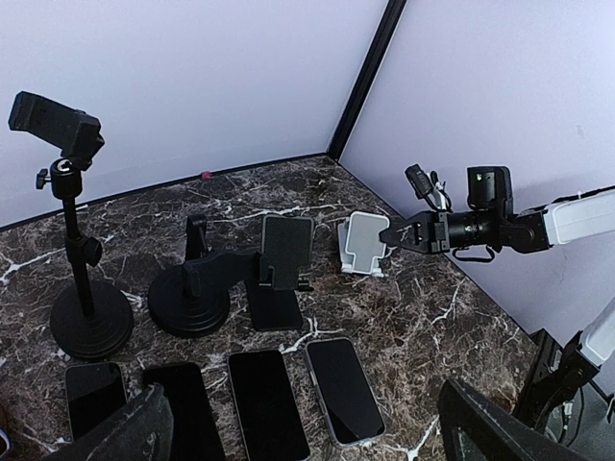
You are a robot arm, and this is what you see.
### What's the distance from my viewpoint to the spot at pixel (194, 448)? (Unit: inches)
11.1

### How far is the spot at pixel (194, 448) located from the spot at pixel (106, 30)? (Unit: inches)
21.2

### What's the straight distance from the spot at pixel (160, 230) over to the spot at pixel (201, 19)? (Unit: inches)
13.7

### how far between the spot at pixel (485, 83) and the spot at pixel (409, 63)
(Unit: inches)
7.7

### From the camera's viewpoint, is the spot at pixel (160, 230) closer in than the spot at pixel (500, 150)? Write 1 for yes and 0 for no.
1

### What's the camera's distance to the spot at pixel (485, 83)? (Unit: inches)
22.6

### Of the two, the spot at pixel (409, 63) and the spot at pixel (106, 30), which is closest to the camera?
spot at pixel (106, 30)

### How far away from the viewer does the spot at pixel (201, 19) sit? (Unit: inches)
17.1

